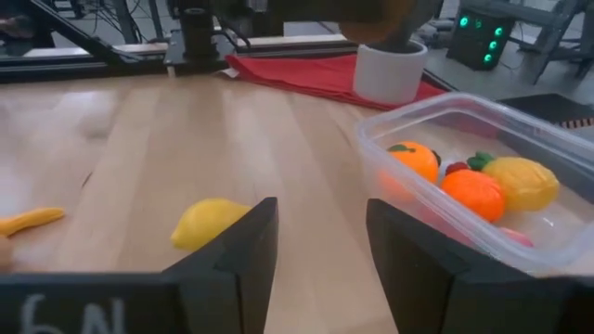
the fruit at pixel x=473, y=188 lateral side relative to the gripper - Right.
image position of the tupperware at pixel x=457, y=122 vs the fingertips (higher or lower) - Higher.
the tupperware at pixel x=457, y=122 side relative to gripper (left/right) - Right.
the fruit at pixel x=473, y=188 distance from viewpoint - 24.8 cm.
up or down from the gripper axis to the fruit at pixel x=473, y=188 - Down.
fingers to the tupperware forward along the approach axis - 23.9 cm.
